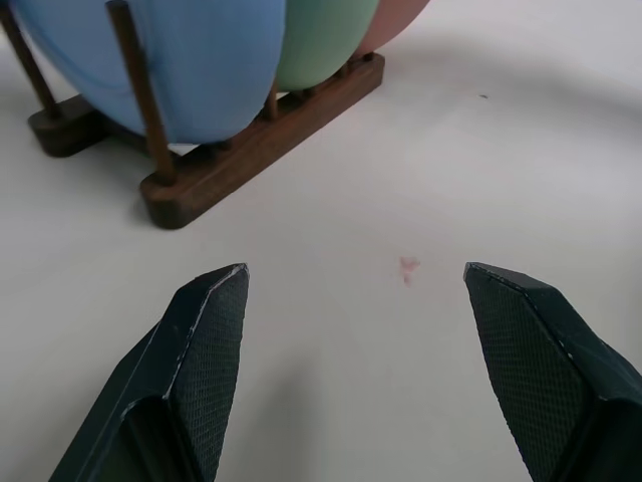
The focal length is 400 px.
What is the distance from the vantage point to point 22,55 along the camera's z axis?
0.631 ft

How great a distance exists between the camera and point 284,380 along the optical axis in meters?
0.138

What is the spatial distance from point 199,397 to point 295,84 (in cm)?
19.2

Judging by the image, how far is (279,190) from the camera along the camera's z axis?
0.218 metres

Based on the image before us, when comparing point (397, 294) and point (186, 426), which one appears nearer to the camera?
point (186, 426)

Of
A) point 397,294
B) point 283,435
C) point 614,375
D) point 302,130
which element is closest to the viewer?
point 614,375

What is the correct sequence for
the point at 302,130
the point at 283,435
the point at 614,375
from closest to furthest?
the point at 614,375 → the point at 283,435 → the point at 302,130

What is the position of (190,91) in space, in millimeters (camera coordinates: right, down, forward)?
(-51, -59, 154)

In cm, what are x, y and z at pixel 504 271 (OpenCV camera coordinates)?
(4.2, 0.7, 9.0)

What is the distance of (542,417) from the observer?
0.069 meters

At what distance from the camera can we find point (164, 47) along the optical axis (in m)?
0.141

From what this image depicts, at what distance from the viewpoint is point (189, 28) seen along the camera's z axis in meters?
0.134

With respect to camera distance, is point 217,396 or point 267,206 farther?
point 267,206

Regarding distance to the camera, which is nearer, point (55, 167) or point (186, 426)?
point (186, 426)

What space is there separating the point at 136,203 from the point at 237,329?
142 millimetres

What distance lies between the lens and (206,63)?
14.3 centimetres

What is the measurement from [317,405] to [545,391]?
0.082 m

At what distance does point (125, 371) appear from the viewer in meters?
0.063

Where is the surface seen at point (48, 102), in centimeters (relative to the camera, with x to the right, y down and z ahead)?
(-14.7, -7.5, 21.3)

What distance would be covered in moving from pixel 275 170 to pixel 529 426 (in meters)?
0.186

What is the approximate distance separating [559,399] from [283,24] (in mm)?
141

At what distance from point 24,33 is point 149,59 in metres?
0.098

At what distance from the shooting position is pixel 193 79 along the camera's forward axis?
0.489ft
